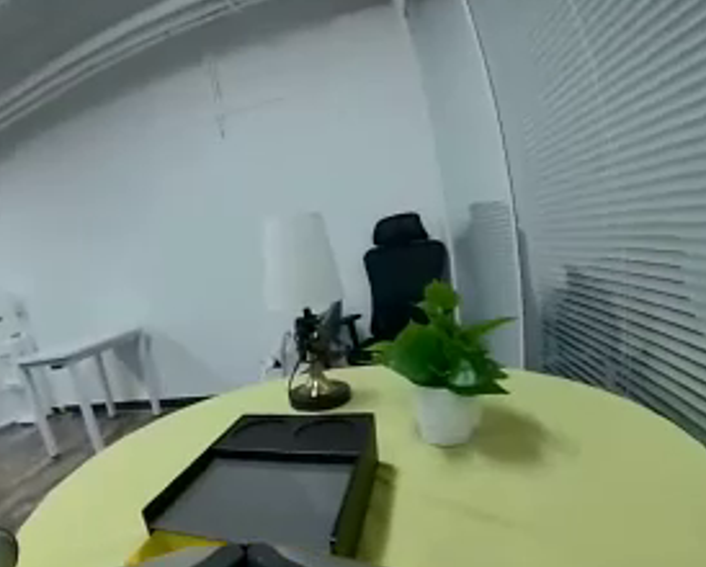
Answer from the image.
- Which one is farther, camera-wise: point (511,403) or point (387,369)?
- point (387,369)
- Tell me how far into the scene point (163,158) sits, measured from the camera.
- about 269.7 centimetres
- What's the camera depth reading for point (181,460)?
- about 56.5 centimetres
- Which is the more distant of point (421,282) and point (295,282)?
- point (421,282)
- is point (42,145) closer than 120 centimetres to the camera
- nope
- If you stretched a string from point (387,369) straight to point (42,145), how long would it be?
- about 360.6 centimetres
